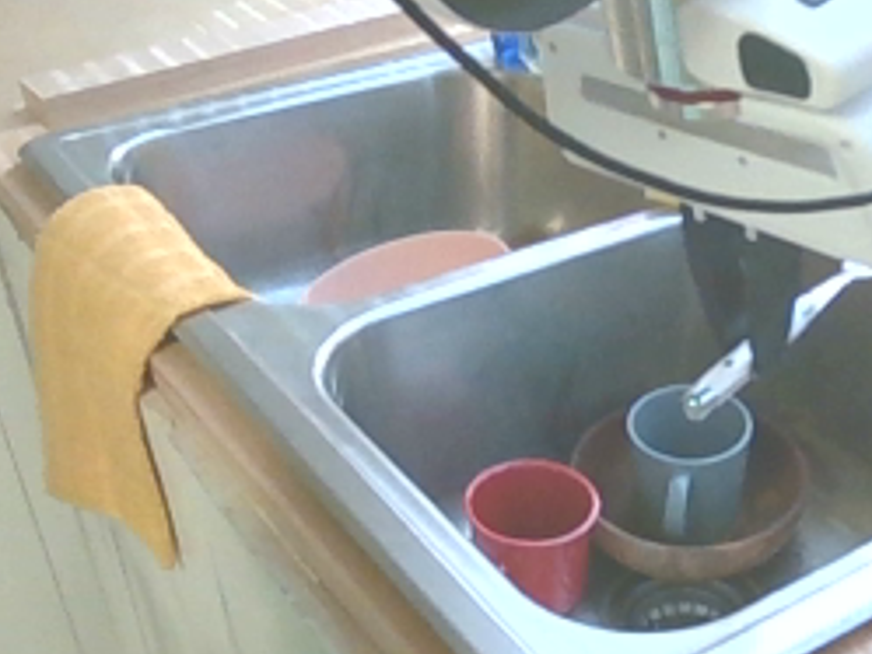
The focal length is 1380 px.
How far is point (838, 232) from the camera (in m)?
0.55
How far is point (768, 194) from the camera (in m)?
0.57
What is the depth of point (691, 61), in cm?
51.6
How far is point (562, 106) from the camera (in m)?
0.63
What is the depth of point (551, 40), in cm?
60.7
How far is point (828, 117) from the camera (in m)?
0.50
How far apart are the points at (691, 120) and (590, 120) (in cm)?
6.7
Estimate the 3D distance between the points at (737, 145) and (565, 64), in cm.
9.9
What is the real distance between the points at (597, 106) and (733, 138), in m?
0.08
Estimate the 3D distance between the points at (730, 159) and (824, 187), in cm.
4.9
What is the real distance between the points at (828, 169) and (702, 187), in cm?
7.7
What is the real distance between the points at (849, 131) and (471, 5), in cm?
14.7
